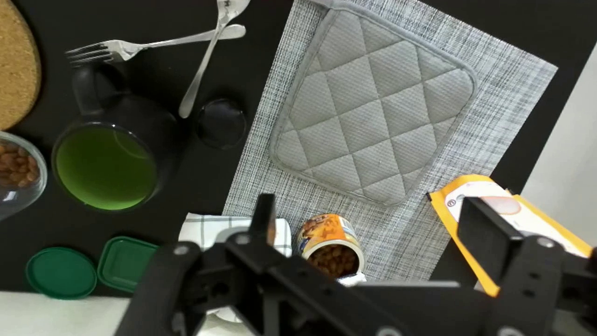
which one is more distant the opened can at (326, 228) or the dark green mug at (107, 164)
I'd go with the opened can.
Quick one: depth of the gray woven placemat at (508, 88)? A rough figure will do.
It's about 42 cm away.
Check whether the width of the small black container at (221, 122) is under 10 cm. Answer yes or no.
yes
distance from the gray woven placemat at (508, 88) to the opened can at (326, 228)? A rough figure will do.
I get 28 cm.
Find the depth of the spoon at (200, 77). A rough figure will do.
Depth: 38 cm.
